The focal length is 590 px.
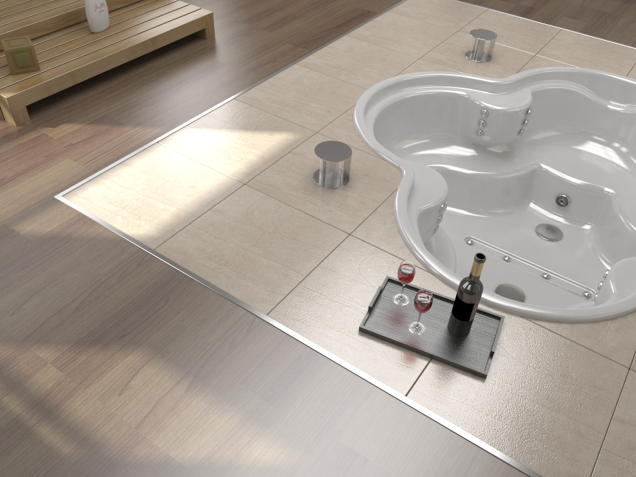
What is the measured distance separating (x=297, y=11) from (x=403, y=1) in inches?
29.2

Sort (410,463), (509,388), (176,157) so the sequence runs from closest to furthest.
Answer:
(410,463) < (509,388) < (176,157)

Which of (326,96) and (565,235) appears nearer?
(326,96)

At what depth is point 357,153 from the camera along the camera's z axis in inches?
101

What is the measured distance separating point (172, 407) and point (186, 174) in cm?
109

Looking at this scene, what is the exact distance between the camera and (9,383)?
5.39 feet

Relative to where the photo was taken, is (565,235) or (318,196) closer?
(318,196)

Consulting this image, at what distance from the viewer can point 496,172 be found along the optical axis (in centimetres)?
321

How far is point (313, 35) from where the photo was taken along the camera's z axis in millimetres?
3500

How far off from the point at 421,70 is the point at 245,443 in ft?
7.66

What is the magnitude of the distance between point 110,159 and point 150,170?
0.19 m

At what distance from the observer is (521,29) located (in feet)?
12.2

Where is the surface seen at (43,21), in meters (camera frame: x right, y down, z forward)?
(-1.36, -1.07, 2.96)

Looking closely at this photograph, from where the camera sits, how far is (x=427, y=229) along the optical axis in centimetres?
248

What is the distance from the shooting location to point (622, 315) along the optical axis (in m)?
1.93

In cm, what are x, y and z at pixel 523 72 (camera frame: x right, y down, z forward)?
(111, -90, 320)

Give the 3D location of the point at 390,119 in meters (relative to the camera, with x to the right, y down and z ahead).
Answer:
(0.38, -0.63, 3.12)

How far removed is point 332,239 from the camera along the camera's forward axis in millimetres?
2149

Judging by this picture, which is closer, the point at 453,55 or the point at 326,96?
the point at 326,96

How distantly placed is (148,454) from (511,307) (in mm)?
1177

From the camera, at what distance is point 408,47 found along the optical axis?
11.2 ft

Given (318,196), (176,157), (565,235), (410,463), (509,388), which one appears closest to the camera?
(410,463)

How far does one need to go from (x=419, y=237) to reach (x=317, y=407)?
2.87ft
